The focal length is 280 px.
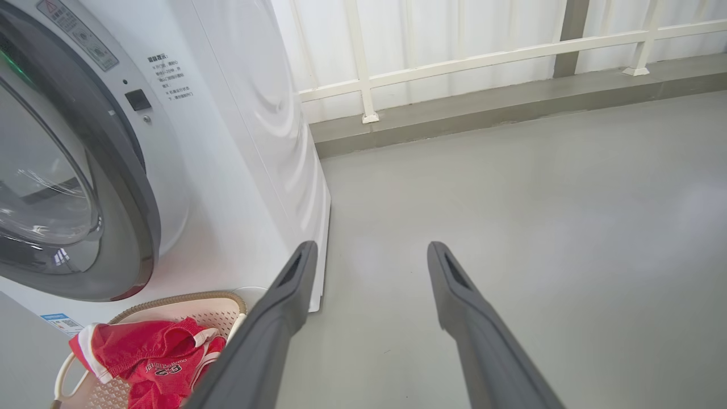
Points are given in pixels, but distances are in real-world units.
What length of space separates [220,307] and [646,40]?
1818 mm

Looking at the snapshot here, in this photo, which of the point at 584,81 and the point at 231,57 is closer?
the point at 231,57

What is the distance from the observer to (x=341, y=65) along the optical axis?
4.007 feet

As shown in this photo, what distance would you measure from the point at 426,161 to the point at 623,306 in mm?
742

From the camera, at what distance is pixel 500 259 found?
65.5cm

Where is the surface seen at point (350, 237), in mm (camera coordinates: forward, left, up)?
(821, 36, -31)

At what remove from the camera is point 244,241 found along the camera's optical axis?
46.3 centimetres

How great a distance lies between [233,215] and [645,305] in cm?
76.5

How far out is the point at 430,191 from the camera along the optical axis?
92.0 centimetres

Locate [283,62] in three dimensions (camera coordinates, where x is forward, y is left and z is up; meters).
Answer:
(0.642, 0.184, 0.380)

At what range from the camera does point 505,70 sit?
1.334m

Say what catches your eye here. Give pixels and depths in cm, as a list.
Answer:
- washing machine [255,113]: 44.1 cm

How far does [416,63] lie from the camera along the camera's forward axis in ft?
4.016

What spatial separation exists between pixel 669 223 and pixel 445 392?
27.24 inches

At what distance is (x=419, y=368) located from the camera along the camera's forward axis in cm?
50.4

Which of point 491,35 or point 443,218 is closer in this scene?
point 443,218

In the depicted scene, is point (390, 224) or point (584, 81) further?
point (584, 81)

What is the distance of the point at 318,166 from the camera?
86.2 centimetres
